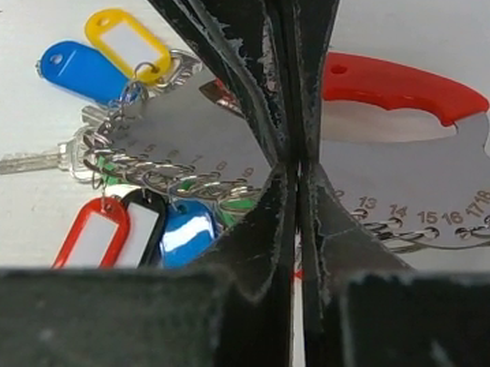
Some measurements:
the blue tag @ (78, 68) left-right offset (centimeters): left by 9.9
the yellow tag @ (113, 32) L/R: left
